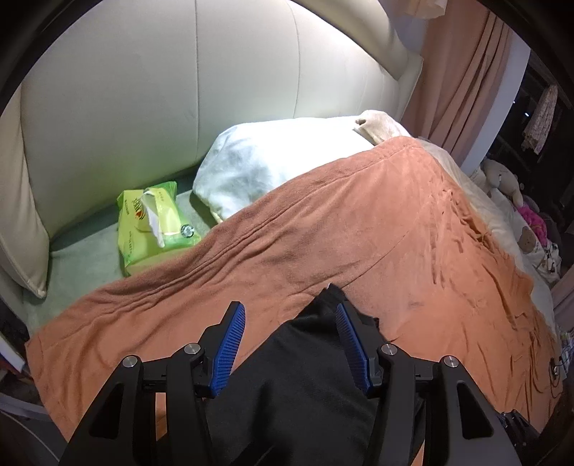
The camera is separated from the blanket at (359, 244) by 0.251 meters.
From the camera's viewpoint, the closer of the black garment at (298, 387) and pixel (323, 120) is the black garment at (298, 387).
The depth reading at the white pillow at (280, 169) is 0.279 meters.
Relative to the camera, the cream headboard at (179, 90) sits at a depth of 0.200 meters.
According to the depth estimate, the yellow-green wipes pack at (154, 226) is 0.188 meters from the camera.
